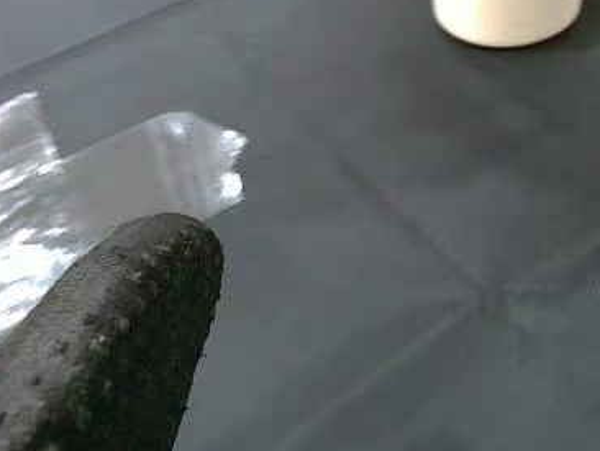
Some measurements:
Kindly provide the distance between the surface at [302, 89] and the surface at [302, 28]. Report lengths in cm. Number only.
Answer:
3.9
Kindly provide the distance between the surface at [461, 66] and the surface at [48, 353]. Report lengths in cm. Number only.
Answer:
18.8
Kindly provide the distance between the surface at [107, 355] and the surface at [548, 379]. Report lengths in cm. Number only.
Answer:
11.2
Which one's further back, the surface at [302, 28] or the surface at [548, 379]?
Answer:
surface at [302, 28]
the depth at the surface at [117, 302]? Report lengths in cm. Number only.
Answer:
7.4
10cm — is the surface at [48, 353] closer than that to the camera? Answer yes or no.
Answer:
Yes
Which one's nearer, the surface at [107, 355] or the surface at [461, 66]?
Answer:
surface at [107, 355]
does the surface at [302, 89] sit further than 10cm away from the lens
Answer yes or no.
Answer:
Yes
